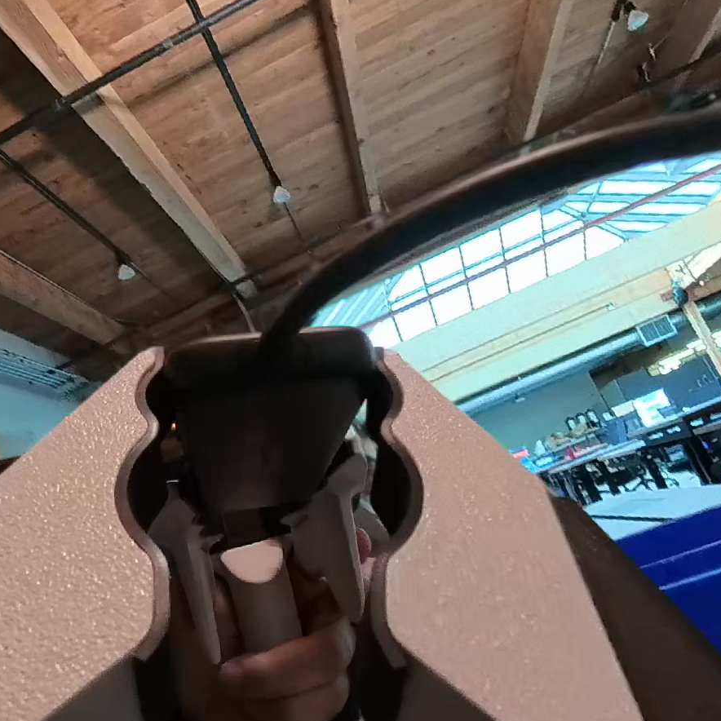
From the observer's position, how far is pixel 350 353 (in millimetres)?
119

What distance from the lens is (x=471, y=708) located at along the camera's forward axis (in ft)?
0.212

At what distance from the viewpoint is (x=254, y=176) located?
4.644 metres

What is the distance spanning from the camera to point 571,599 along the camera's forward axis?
0.258ft

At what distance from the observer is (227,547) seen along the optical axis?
268 mm

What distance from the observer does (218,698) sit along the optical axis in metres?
0.252

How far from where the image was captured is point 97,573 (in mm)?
73
